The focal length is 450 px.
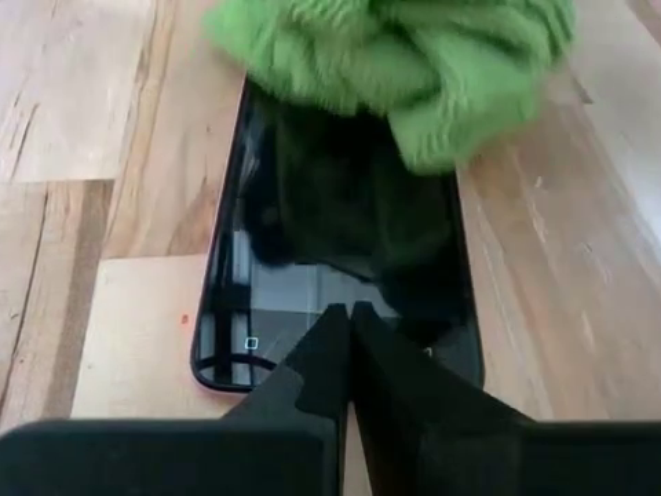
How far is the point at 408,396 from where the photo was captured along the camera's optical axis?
0.214ft

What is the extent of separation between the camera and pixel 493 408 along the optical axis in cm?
6.2

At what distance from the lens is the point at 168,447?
3.4cm

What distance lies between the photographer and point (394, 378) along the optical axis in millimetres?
71

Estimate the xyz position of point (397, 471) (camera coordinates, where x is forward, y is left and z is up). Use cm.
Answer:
(6.9, -1.0, -3.5)

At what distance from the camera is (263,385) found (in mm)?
67

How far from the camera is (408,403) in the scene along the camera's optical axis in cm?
6.4

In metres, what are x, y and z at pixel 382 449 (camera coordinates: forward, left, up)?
(0.077, -0.009, -0.035)

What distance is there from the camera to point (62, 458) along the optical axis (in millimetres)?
34

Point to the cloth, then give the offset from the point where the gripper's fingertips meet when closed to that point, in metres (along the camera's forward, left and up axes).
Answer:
(395, 62), offset (0.029, -0.015, 0.077)

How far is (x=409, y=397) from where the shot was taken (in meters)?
0.065

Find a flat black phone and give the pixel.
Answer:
(339, 262)

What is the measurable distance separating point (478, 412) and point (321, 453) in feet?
0.108

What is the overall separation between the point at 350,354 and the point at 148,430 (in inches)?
2.21
